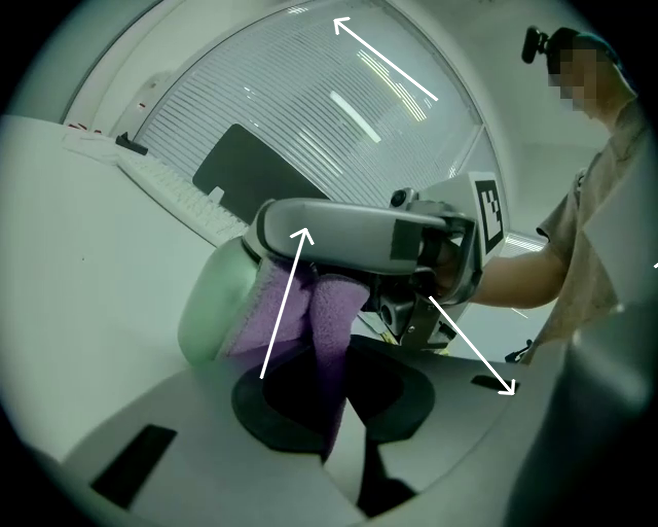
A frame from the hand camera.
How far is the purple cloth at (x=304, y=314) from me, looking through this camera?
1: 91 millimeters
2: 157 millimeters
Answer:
1
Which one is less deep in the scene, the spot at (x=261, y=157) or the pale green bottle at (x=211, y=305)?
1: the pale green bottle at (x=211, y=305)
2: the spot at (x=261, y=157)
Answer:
1
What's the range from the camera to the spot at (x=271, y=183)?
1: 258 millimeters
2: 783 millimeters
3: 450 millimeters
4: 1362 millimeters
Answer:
3
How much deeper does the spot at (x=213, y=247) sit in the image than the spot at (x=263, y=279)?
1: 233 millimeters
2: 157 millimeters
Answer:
2
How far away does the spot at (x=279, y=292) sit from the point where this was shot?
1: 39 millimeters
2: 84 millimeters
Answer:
2
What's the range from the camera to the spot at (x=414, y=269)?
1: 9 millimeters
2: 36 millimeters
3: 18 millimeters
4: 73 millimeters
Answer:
4
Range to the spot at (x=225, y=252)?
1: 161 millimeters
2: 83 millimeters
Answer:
2
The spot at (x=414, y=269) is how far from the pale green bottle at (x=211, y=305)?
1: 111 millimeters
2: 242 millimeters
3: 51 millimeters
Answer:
1
